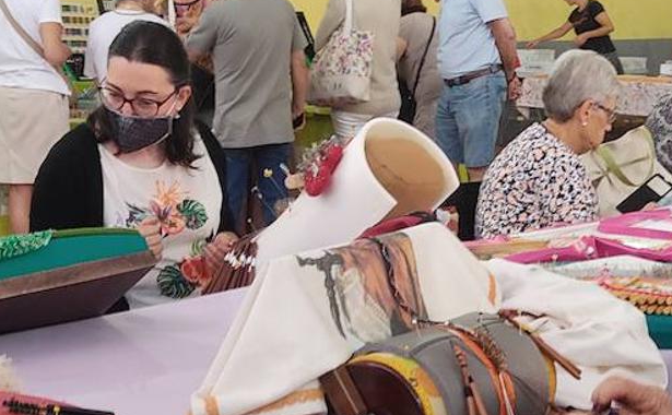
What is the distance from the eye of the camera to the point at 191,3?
560cm

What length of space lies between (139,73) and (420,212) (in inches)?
29.2

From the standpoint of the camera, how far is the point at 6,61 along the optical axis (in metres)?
4.79

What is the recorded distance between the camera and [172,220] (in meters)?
2.50

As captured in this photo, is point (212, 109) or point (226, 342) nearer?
point (226, 342)

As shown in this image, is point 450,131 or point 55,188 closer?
point 55,188

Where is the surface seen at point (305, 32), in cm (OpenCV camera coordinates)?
(-16, -91, 576)

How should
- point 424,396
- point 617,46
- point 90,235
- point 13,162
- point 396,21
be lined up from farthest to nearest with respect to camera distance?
point 617,46 > point 396,21 > point 13,162 > point 90,235 > point 424,396

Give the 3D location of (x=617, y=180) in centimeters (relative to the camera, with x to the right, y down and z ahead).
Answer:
(89, -8, 361)

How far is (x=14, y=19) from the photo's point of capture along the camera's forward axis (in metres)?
4.73

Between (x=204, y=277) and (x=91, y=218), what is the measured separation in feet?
1.04

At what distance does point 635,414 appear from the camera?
1.57m

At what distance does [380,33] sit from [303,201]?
362 cm

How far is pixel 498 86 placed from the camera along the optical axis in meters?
5.99

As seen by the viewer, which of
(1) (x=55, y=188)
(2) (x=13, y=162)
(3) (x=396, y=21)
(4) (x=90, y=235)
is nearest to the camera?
(4) (x=90, y=235)

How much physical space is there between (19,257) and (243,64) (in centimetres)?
332

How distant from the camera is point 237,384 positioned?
1392 millimetres

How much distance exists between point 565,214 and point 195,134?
1.15 m

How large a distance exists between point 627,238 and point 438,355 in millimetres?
1426

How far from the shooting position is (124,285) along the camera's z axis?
6.38ft

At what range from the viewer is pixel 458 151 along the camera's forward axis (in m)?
6.14

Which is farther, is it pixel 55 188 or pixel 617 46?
pixel 617 46

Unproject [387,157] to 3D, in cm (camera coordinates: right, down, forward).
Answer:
(10, -10, 217)
